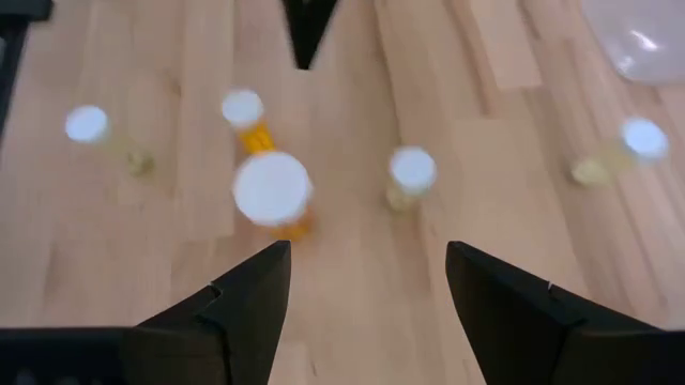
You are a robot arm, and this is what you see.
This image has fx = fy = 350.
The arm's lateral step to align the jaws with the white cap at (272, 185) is 2.0 in left.
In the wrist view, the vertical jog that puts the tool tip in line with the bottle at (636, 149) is 0.3 in up.
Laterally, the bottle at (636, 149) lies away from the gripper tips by 6.9 in right.
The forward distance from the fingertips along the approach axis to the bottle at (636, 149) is 4.6 in.
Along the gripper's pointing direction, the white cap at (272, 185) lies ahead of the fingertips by 3.8 in.
